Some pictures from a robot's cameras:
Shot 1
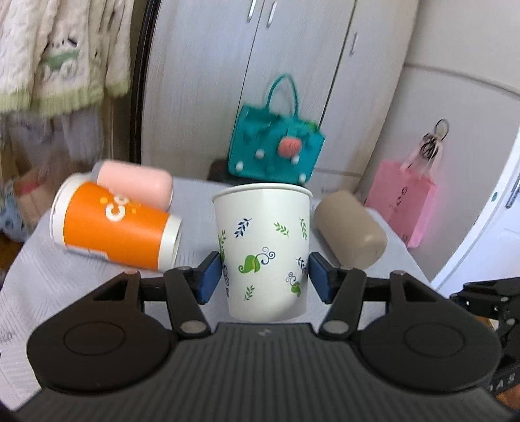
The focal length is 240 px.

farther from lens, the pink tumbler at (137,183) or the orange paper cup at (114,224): pink tumbler
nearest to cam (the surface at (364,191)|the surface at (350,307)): surface at (350,307)
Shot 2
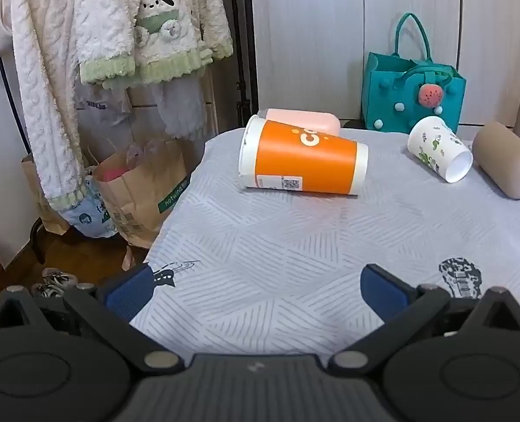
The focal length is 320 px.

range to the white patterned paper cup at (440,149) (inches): 14.5
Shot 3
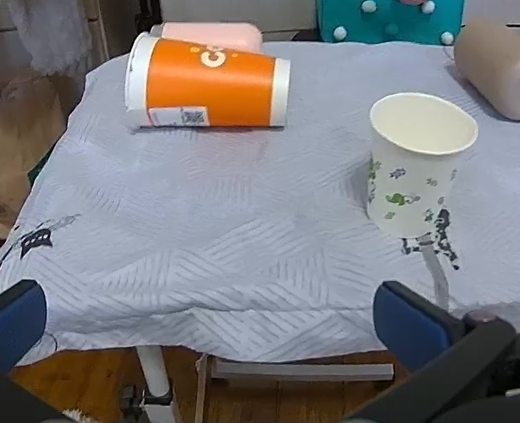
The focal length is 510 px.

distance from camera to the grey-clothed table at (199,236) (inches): 13.6
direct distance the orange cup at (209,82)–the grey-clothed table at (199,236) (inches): 5.5
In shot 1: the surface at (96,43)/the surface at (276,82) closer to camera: surface at (96,43)
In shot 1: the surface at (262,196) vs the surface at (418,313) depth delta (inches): 2.9
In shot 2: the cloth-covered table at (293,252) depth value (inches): 11.7
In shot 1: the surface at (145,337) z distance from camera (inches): 2.0
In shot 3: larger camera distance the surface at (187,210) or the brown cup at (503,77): brown cup at (503,77)
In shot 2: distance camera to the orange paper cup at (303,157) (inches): 13.2
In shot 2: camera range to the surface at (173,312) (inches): 9.6
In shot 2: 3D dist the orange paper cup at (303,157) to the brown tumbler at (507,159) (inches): 11.0
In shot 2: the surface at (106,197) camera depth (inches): 37.6
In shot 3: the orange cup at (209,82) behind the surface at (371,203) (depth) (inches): 2.5
